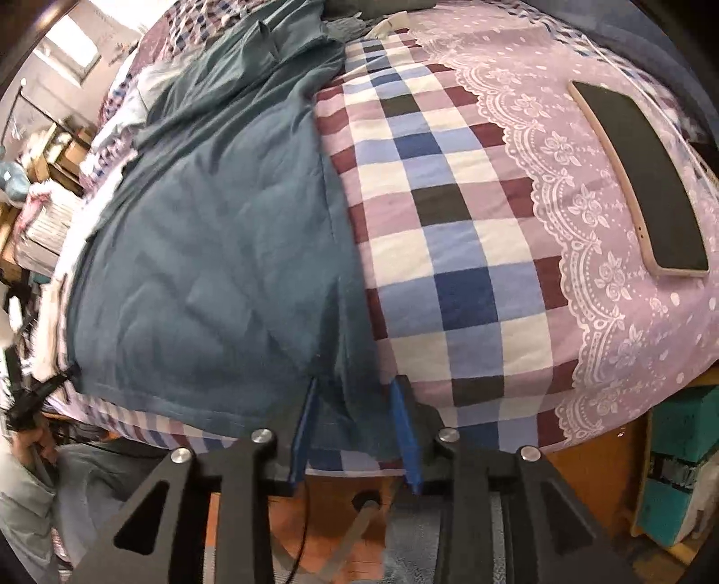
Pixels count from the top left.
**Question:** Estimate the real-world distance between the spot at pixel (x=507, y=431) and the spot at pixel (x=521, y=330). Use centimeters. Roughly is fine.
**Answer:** roughly 5cm

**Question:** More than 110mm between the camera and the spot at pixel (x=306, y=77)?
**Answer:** yes

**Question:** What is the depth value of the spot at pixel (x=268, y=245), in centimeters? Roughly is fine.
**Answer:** roughly 14cm

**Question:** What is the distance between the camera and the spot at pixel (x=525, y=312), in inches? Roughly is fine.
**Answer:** roughly 4in

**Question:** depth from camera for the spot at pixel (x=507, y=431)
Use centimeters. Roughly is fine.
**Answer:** roughly 11cm

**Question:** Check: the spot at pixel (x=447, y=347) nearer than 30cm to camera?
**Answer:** yes

